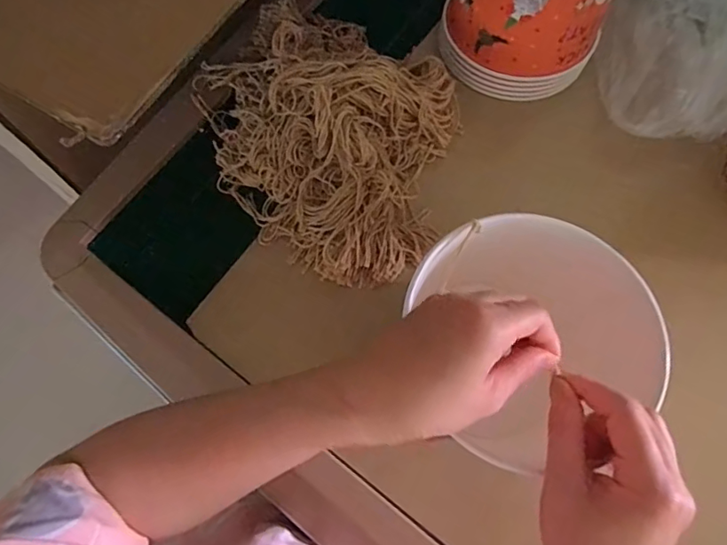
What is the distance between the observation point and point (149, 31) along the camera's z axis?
1.794 ft

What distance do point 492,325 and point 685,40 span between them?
441 millimetres

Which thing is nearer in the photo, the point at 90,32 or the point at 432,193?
the point at 90,32

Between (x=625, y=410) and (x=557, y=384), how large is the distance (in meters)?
0.038

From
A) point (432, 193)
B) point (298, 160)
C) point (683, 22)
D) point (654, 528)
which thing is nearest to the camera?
point (654, 528)

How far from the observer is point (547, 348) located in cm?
30.9

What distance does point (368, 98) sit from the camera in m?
0.459

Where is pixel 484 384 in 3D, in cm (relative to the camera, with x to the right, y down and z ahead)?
(6.1, 5.7, 28.2)

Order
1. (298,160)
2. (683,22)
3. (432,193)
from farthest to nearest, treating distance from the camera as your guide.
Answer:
(432,193)
(683,22)
(298,160)

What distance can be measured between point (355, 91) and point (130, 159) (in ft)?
0.830

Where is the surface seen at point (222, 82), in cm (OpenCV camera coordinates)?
(-15.6, -21.0, 53.0)

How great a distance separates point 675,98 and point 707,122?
38 mm

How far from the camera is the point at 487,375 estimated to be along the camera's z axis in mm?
286

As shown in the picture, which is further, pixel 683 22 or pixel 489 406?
pixel 683 22

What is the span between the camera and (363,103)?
45.9 centimetres

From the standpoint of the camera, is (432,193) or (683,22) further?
(432,193)

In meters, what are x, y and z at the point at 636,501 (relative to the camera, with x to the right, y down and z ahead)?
(0.131, 0.109, 0.275)

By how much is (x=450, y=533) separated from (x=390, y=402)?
0.227 meters

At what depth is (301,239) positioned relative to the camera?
0.491 m

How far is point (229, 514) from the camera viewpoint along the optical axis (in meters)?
0.469

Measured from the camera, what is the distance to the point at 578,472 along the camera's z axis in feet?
0.971

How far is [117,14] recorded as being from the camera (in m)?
0.512

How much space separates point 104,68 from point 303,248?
0.322 meters
